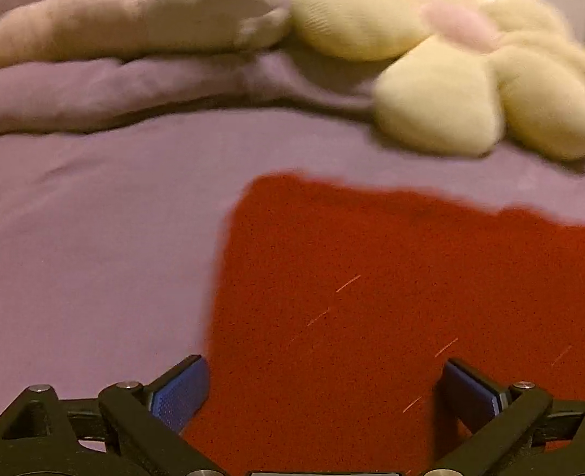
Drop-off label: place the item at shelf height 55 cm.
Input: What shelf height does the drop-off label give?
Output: The label gives a shelf height of 55 cm.
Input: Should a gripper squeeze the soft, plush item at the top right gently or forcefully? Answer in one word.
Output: Gently
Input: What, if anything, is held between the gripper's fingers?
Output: Nothing clearly gripped
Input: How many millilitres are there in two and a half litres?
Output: There are 2,500 millilitres in two and a half litres.
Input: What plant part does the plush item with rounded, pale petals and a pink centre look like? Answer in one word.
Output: Flower
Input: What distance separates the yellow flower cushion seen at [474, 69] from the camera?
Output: 462 mm
